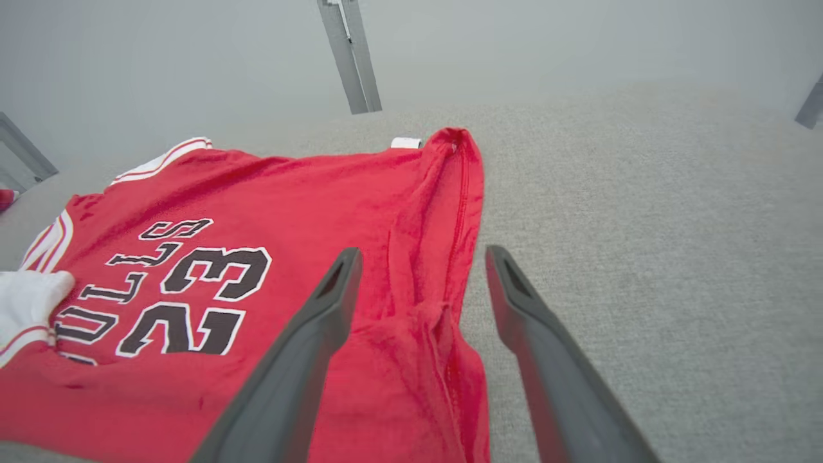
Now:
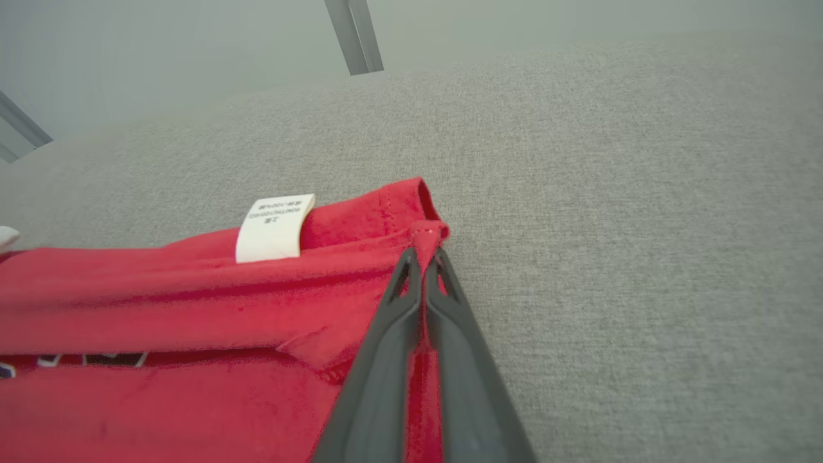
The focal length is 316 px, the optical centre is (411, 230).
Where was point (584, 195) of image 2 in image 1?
[553, 189]
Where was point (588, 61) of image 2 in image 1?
[553, 103]
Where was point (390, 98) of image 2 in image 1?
[405, 129]
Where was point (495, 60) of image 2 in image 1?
[483, 102]
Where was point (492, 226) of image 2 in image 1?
[493, 209]
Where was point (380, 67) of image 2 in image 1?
[379, 107]
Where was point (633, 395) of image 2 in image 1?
[590, 294]
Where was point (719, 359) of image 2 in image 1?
[641, 273]
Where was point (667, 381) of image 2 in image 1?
[610, 286]
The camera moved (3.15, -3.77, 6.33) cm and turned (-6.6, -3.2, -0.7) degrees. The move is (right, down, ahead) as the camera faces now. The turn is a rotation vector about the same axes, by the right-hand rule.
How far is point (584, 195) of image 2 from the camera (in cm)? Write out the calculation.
Same point in image 1: (553, 189)
Lens distortion: small
Corrected for the turn = (553, 189) rotated by (6.6, 3.2, 0.7) degrees = (579, 152)
Disparity in y = 152 - 195 = -43 px
Pixels from centre = 152 - 230 = -78 px
Depth = (focal length · move down - pixels from centre · move ahead) / disparity = (316 · (-3.77) - (-78) · 6.33) / (-43) = (-1191.32 - (-493.74)) / (-43) = -697.58 / (-43) = 16.2 cm
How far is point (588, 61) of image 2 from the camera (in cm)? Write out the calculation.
Same point in image 1: (553, 103)
Lens distortion: small
Corrected for the turn = (553, 103) rotated by (6.6, 3.2, 0.7) degrees = (586, 56)
Disparity in y = 56 - 61 = -5 px, too small to triangulate
Depth by eye ≈ 25.8 cm
